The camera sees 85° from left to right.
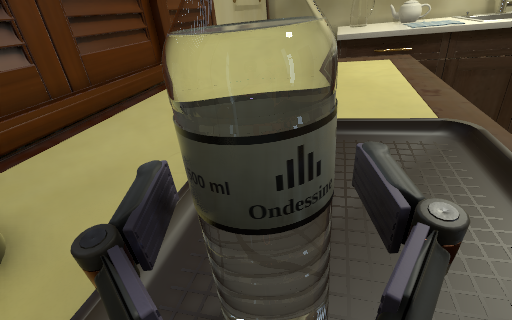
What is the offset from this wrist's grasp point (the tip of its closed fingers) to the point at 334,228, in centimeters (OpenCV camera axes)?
(6.5, 5.2, 10.7)

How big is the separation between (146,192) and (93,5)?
2.582ft

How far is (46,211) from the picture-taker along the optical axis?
0.316 metres

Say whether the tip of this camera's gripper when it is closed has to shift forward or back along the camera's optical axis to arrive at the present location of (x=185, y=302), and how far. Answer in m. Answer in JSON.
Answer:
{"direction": "forward", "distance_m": 0.059}

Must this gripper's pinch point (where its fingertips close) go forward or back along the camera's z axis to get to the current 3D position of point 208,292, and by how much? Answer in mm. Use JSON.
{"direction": "forward", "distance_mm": 63}

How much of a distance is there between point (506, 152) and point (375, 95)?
0.995ft

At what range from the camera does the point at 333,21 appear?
2.161 metres

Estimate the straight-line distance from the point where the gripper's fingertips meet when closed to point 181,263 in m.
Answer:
0.134

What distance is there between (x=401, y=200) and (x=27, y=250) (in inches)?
12.56

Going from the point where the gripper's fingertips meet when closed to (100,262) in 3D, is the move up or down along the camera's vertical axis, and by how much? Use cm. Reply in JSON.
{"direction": "down", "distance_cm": 2.6}

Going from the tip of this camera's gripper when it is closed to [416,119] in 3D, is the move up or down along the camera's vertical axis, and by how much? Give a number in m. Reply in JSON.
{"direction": "up", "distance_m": 0.064}

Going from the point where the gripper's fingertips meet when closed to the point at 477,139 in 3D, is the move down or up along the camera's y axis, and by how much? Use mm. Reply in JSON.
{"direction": "up", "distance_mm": 32}

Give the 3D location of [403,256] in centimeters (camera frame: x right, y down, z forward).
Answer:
(4.1, 2.7, 7.9)

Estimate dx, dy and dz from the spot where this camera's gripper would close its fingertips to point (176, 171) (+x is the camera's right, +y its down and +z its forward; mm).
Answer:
(-108, 8, 233)

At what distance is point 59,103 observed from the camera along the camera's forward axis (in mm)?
563

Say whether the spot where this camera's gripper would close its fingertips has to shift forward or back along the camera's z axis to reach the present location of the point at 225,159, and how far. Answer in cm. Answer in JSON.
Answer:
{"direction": "back", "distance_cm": 4.8}

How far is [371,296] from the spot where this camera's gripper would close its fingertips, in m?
0.121

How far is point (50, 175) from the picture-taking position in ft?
1.294

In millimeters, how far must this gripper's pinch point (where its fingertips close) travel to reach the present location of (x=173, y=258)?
140

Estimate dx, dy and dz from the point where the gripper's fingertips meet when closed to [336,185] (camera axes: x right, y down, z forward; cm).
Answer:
(8.3, 2.0, 16.4)
